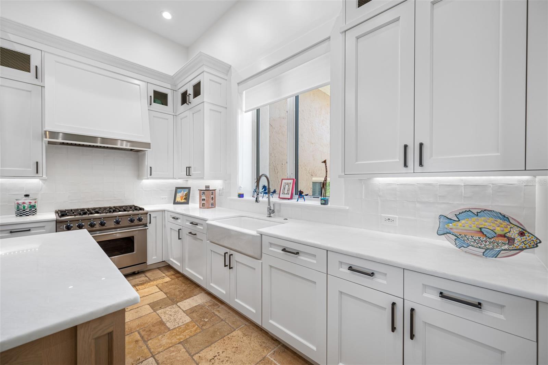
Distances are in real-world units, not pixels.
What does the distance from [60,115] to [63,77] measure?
47 cm

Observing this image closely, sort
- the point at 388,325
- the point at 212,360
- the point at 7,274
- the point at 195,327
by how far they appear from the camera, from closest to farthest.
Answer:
the point at 7,274, the point at 388,325, the point at 212,360, the point at 195,327

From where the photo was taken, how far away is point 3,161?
246cm

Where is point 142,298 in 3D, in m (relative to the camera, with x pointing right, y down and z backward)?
(-1.44, 1.27, -2.53)

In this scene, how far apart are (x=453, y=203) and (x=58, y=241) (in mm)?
2467

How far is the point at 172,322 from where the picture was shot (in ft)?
6.98

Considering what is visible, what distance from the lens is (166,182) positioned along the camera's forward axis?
402cm

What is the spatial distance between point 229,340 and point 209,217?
1.20 metres

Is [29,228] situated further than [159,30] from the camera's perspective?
No

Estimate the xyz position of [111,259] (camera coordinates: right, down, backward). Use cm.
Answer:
(-201, 95, -287)

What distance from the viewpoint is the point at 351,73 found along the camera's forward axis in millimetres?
1703

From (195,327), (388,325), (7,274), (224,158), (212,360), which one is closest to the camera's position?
(7,274)

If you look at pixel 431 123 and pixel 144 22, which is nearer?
pixel 431 123

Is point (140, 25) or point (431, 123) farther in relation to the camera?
point (140, 25)

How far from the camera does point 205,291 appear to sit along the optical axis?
270 centimetres

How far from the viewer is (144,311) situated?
231 centimetres

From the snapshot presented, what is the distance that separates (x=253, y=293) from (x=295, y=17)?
9.16 ft

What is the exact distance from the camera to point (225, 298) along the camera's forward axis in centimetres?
227

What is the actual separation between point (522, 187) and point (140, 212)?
146 inches

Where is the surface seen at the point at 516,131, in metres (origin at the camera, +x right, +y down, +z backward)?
(1.15, -0.24, -1.10)

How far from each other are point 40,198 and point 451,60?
436 centimetres

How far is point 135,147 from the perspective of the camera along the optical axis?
3229 mm

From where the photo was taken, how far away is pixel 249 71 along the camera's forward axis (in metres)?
2.99
